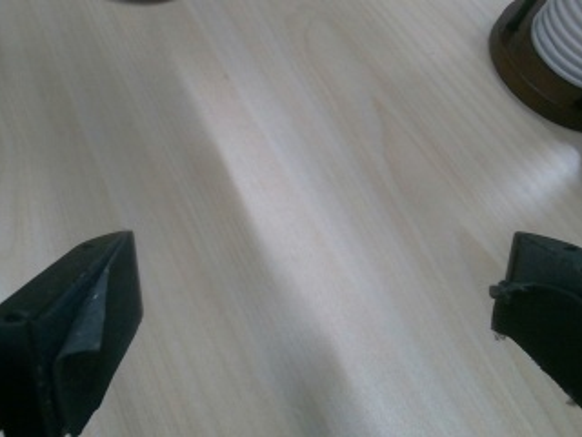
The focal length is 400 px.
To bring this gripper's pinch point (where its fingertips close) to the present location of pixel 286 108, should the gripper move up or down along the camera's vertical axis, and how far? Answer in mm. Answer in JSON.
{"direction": "up", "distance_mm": 66}

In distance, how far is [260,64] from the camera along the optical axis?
0.223 meters

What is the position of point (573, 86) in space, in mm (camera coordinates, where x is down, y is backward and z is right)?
(-76, -231, 163)

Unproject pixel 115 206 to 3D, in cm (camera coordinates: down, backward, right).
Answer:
(-0.5, -17.7, -8.0)

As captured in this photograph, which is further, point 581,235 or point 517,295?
point 581,235

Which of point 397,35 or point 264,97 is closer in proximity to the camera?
point 264,97

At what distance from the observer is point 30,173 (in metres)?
0.177

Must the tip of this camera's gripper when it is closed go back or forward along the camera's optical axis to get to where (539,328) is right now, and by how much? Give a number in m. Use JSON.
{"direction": "back", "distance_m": 0.032}

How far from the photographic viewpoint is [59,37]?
0.211m

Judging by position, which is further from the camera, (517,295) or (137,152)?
(137,152)

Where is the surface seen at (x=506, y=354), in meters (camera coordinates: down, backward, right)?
(0.059, -0.174, 0.094)

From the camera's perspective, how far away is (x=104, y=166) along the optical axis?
18.4 cm

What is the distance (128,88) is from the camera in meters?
0.204

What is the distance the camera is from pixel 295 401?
15.5cm

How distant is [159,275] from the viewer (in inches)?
6.57

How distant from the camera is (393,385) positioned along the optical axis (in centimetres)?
16.2

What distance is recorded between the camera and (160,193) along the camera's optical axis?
7.18 inches

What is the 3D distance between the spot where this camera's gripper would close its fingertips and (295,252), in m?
0.068

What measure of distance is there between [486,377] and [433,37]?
20.0cm

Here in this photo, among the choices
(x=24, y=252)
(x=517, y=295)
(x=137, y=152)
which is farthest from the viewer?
(x=137, y=152)

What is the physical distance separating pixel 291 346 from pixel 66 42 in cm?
19.8

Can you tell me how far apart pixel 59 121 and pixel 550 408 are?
0.845 feet

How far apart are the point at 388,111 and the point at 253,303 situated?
0.130 m

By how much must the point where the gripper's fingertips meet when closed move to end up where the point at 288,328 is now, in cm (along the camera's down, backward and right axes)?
(4.0, -5.3, -0.7)

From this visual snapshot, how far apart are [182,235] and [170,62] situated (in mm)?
102

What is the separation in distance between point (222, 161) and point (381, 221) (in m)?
0.082

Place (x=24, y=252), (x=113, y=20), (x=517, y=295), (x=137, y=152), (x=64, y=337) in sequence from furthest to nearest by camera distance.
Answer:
(x=113, y=20) > (x=137, y=152) > (x=24, y=252) > (x=517, y=295) > (x=64, y=337)
